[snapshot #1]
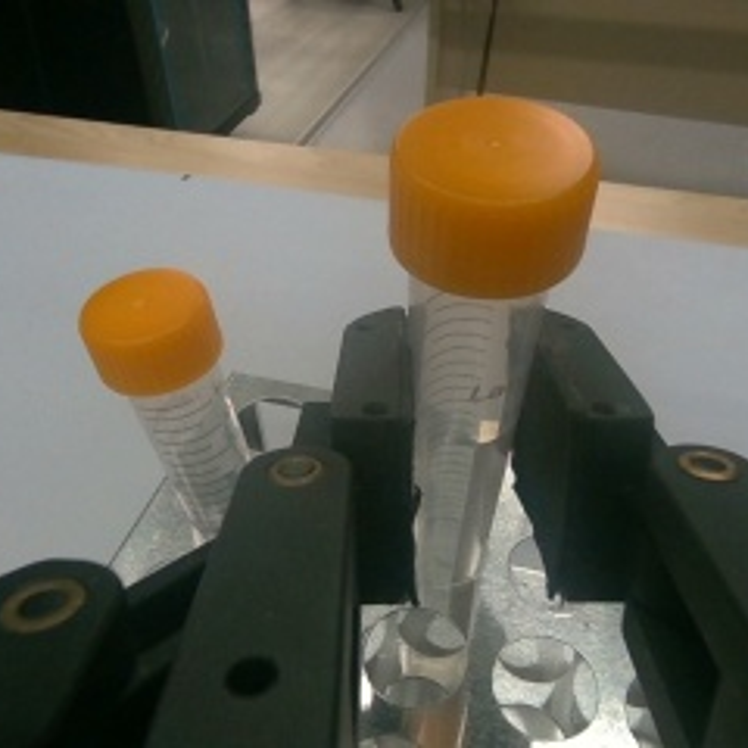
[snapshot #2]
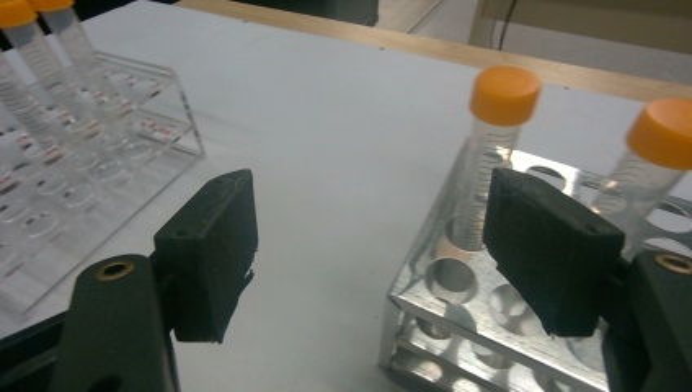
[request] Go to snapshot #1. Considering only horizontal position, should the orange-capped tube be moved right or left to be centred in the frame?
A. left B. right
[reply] B. right
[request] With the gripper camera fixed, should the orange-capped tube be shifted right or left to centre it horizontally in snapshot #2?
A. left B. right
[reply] A. left
